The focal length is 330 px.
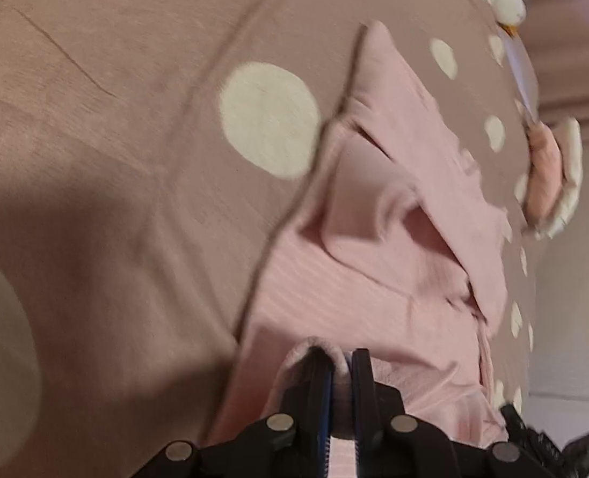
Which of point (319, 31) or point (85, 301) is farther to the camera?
point (319, 31)

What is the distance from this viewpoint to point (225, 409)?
12.0 cm

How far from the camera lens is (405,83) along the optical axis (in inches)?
11.12

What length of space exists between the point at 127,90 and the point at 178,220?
61 mm

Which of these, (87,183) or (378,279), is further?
(378,279)

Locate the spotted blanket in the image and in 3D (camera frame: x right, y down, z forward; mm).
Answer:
(77, 151), at (-81, -34, 99)

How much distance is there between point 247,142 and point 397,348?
16.6 cm

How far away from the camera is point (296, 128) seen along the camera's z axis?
7.14 inches

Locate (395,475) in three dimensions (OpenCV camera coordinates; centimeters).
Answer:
(2.1, 5.2, 5.6)

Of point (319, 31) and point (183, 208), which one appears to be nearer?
point (183, 208)

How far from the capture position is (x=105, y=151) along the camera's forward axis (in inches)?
4.22

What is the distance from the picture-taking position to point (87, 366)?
0.294 ft

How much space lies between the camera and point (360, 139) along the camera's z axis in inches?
7.58

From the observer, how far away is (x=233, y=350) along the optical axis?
0.431 feet

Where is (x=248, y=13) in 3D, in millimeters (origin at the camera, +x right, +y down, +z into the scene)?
(-34, -139, 167)

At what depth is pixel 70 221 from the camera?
0.310 feet

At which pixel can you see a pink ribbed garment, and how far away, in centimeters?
[389, 258], 21.3 centimeters

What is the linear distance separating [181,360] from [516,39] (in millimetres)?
1328

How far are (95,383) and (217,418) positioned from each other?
0.053 meters
